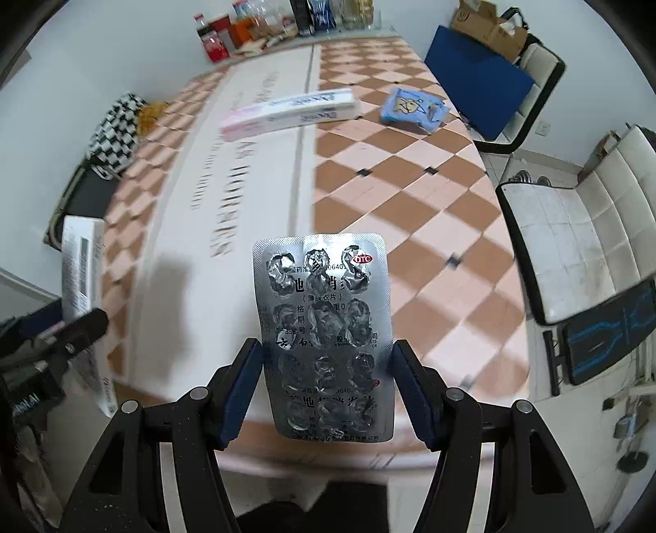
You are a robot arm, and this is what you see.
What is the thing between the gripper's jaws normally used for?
It is used to package and protect individual pills or capsules.
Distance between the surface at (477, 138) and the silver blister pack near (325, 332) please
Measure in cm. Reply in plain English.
My estimate is 92.6 cm.
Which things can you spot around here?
Blister pack, table, chairs, boxes
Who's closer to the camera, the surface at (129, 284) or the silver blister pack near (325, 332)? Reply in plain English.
That would be the silver blister pack near (325, 332).
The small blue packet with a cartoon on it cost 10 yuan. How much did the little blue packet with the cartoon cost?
The little blue packet cost 10 yuan.
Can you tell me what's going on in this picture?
A black gripper holds a silver blister pack over a table with a brown checkered pattern, with white padded chairs nearby.
